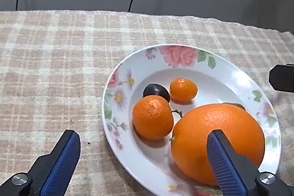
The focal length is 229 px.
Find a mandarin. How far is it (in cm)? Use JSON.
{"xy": [153, 117], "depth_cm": 17.6}
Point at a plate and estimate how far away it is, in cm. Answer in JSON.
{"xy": [226, 64], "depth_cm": 25.7}
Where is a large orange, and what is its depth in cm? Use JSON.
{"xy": [195, 139], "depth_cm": 15.0}
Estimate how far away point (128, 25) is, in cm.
31.8
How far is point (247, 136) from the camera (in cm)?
14.5
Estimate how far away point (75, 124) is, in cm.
19.7
